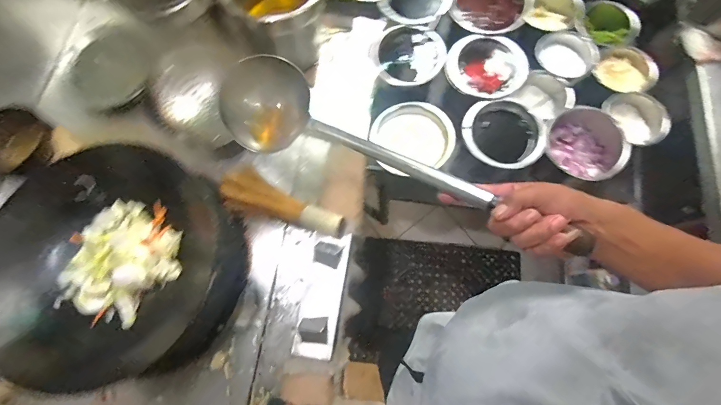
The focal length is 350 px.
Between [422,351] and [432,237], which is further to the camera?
[432,237]

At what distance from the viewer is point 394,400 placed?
619 mm

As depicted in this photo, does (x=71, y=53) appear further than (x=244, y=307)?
Yes

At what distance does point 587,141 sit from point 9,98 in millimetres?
1435

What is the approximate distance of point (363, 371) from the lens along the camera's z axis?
1.305 metres

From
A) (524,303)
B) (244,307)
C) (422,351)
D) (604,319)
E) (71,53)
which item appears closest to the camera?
(604,319)

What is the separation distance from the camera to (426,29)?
765 millimetres

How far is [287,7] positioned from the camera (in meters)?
0.828

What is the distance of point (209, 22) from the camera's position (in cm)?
77.5

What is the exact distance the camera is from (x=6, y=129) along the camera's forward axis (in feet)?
2.530

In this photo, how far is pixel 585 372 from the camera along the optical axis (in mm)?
246

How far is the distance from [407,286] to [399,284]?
0.033 m

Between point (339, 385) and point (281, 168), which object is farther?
point (339, 385)

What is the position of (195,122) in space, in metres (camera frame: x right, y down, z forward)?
(-0.384, -0.185, 0.802)

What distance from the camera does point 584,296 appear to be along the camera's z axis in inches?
14.00

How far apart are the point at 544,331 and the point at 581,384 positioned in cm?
7.7

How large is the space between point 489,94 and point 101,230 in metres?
0.854

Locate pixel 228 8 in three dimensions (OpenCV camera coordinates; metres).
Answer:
(-0.286, -0.420, 0.747)

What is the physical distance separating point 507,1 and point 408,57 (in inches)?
10.57

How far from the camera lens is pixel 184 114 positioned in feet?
2.594

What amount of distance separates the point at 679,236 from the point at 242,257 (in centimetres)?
72.7

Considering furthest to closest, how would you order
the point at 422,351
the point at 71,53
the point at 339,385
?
1. the point at 339,385
2. the point at 71,53
3. the point at 422,351

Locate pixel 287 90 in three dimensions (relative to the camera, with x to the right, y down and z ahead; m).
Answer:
(-0.116, -0.177, 0.543)
